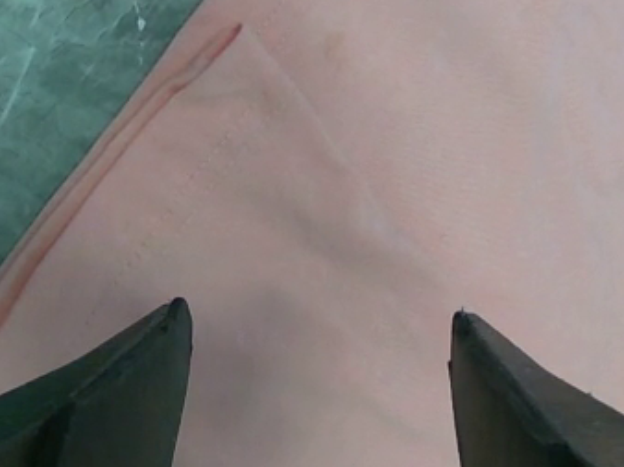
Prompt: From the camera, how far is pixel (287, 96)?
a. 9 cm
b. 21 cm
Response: b.

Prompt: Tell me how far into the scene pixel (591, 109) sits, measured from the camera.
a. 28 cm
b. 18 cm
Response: a.

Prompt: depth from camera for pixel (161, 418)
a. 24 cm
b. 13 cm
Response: b.

